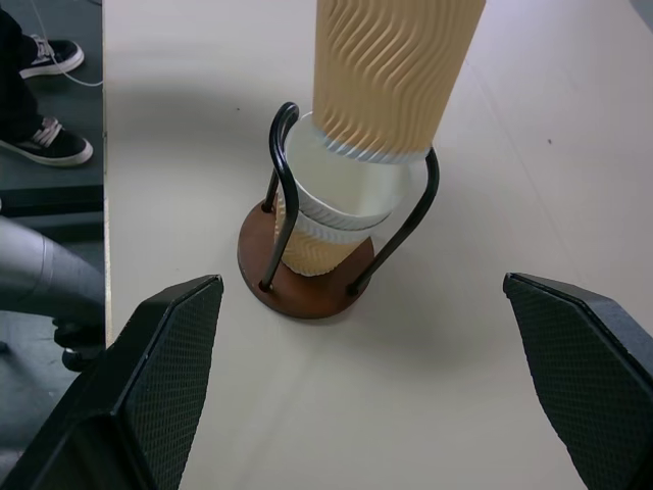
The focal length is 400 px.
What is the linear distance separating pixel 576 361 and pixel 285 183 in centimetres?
14.4

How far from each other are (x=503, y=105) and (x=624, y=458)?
469 millimetres

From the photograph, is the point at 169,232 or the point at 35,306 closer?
the point at 169,232

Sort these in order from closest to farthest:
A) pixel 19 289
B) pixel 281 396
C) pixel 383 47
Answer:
pixel 383 47
pixel 281 396
pixel 19 289

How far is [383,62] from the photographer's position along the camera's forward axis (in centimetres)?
14.1

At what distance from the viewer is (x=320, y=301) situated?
0.290 m

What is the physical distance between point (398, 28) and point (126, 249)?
232 millimetres

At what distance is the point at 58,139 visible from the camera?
1.130 metres

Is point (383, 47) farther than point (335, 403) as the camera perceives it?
No

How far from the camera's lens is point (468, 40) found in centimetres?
14.1

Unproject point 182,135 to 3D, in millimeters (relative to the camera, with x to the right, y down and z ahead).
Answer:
(-116, -93, 331)

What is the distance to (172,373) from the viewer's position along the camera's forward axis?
70 mm

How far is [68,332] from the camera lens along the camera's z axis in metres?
0.664

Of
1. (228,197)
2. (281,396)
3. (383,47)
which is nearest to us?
(383,47)

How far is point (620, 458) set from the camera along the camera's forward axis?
0.064 m

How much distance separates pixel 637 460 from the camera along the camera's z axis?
0.209ft

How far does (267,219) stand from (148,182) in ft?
0.314

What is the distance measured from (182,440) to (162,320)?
0.023 metres

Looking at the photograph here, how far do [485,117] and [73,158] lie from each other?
45.83 inches

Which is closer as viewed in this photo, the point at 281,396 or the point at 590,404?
the point at 590,404

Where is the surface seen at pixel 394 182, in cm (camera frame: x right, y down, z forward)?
(3.6, -3.3, 20.4)

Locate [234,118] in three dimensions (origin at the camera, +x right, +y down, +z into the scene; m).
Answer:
(-0.077, -0.112, 0.352)

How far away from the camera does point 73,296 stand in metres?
0.546
